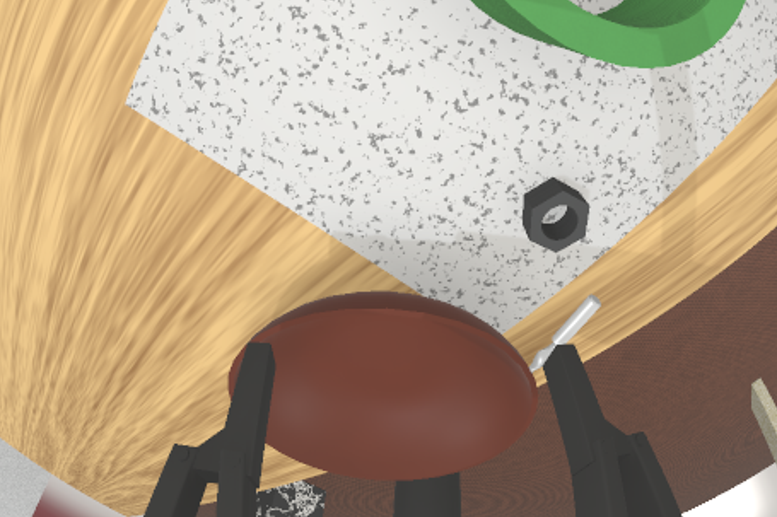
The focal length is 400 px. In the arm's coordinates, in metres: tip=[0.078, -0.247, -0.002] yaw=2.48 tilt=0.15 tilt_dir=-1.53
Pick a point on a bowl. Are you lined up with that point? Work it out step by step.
Bowl: pixel (391, 386)
Going straight down, the gripper lands at: (418, 303)
Gap right in the image: about -0.003 m
Gap up in the image: about -0.095 m
Image right, in the arm's axes = (cos(yaw), sin(yaw)) = (cos(2.48), sin(2.48)) = (-0.789, 0.614)
Image up, in the arm's axes = (-sin(yaw), cos(yaw)) = (-0.614, -0.789)
Move = gap right * image right + gap up * image up = -0.003 * (-0.789, 0.614) + (-0.095) * (-0.614, -0.789) = (0.061, 0.073) m
Goal = tip + move = (0.078, -0.247) + (0.061, 0.073) = (0.139, -0.174) m
Length of the move = sqrt(0.061^2 + 0.073^2) = 0.095 m
Lined up (within 0.02 m)? 0.095 >= 0.02, so no
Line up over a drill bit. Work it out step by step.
Drill bit: pixel (567, 330)
Going straight down, the gripper lands at: (418, 303)
Gap right in the image: about 0.087 m
Gap up in the image: about -0.034 m
Image right, in the arm's axes = (cos(yaw), sin(yaw)) = (cos(2.48), sin(2.48)) = (-0.789, 0.614)
Image up, in the arm's axes = (-sin(yaw), cos(yaw)) = (-0.614, -0.789)
Move = gap right * image right + gap up * image up = 0.087 * (-0.789, 0.614) + (-0.034) * (-0.614, -0.789) = (-0.048, 0.080) m
Goal = tip + move = (0.078, -0.247) + (-0.048, 0.080) = (0.030, -0.167) m
Length of the move = sqrt((-0.048)^2 + 0.080^2) = 0.093 m
Already lined up (within 0.02 m)? 0.093 >= 0.02, so no
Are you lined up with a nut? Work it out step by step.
Nut: pixel (560, 227)
Going straight down, the gripper lands at: (418, 303)
Gap right in the image: about 0.061 m
Gap up in the image: about 0.026 m
Image right, in the arm's axes = (cos(yaw), sin(yaw)) = (cos(2.48), sin(2.48)) = (-0.789, 0.614)
Image up, in the arm's axes = (-sin(yaw), cos(yaw)) = (-0.614, -0.789)
Move = gap right * image right + gap up * image up = 0.061 * (-0.789, 0.614) + 0.026 * (-0.614, -0.789) = (-0.064, 0.017) m
Goal = tip + move = (0.078, -0.247) + (-0.064, 0.017) = (0.014, -0.230) m
Length of the move = sqrt((-0.064)^2 + 0.017^2) = 0.066 m
Lined up (within 0.02 m)? 0.066 >= 0.02, so no
